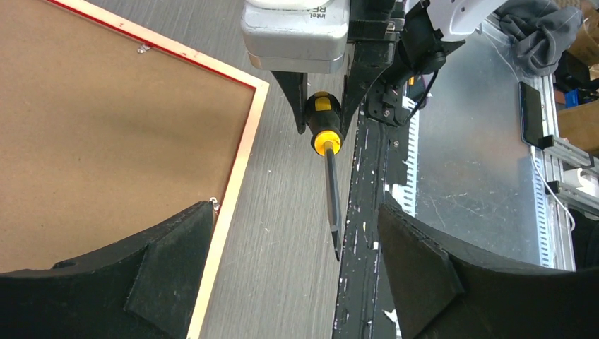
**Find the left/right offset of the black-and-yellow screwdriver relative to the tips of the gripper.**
right 2 cm

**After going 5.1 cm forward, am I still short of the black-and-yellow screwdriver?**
yes

